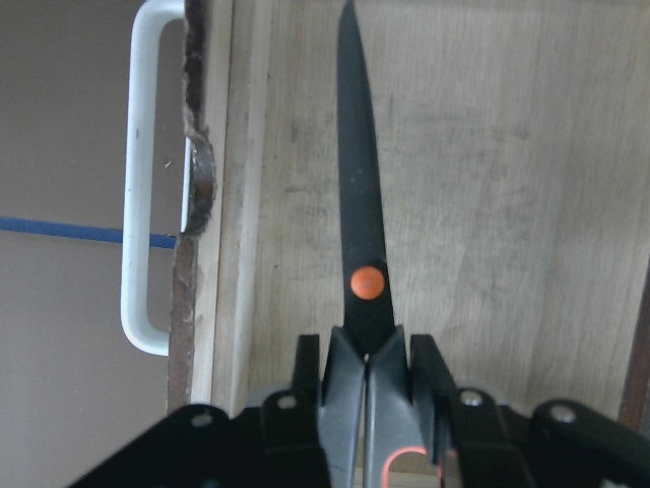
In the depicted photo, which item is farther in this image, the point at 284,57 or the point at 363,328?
the point at 284,57

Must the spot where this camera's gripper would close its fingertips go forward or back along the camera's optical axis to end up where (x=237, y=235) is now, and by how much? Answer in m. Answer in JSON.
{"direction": "forward", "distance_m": 0.060}

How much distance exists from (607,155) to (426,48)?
0.107 m

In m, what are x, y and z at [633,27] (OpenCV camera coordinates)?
(0.150, -0.107, 0.236)

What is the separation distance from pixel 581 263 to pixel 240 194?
178mm

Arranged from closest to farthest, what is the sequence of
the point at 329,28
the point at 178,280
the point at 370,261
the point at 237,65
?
the point at 370,261 < the point at 178,280 < the point at 237,65 < the point at 329,28

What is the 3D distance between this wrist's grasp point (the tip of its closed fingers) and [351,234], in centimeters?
4.5

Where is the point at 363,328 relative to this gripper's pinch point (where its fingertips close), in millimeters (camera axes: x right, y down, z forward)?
(-2, -13, -15)

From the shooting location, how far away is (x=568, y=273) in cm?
24.9

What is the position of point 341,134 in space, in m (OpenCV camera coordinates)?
(0.003, -0.032, 0.142)

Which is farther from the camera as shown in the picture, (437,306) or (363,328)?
(437,306)

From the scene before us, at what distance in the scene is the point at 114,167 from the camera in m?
0.348

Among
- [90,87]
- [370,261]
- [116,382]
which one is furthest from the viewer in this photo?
[116,382]

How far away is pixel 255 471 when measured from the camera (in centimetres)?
8.3

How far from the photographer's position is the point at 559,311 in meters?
0.251

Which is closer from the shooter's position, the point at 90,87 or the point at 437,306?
the point at 437,306

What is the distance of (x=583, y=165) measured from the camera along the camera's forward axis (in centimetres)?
24.3

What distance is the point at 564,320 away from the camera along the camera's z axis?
25.1 centimetres

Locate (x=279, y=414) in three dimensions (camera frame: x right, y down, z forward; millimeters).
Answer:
(-12, 38, 105)

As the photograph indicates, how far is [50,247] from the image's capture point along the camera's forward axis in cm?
35.2

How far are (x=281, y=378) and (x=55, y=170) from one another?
232 mm

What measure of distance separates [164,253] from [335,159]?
178 millimetres

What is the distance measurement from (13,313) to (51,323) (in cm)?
2.8

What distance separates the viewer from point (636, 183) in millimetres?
243

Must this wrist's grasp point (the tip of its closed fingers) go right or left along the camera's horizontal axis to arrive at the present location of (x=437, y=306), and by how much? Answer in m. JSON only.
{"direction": "right", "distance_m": 0.044}

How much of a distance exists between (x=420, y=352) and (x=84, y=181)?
0.303 m

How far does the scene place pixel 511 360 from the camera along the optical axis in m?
0.255
